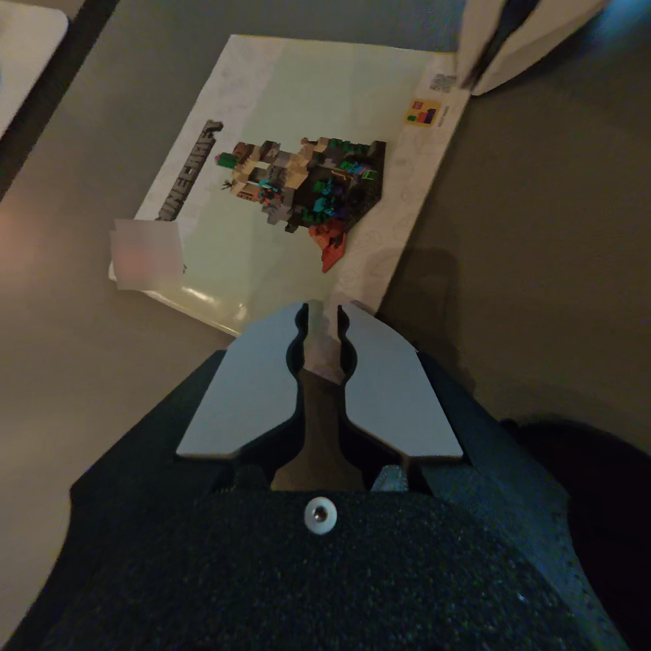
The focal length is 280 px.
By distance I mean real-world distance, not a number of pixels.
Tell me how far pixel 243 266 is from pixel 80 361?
0.436 ft

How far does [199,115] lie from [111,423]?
8.60 inches

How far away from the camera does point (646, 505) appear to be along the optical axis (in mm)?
96

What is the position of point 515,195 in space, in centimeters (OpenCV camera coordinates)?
(9.7, -6.6, 14.0)

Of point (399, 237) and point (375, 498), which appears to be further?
point (399, 237)

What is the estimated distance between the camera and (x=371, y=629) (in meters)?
0.038

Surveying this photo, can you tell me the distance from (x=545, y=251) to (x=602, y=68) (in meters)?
0.102

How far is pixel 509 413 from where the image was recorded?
125mm

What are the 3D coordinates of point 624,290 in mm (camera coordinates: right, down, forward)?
(133, -16, 122)

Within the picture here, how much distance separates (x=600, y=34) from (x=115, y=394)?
0.341 meters

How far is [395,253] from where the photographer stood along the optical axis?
150 millimetres

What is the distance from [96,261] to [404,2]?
271 millimetres

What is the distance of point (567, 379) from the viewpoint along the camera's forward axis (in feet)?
0.400

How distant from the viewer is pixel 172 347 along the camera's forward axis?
0.567 feet

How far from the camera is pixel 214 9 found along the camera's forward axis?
21.8 cm

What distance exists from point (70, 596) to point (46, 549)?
0.204 metres

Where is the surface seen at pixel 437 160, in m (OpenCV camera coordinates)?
(0.062, -0.092, 0.152)

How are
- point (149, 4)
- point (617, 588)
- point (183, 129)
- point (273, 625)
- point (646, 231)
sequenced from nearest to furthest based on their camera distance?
point (273, 625) < point (617, 588) < point (646, 231) < point (183, 129) < point (149, 4)

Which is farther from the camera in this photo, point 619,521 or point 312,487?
point 312,487

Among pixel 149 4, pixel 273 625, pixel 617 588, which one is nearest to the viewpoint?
pixel 273 625

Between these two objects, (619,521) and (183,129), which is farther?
(183,129)

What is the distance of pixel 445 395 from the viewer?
0.259 feet

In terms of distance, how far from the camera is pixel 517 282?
13.3 cm
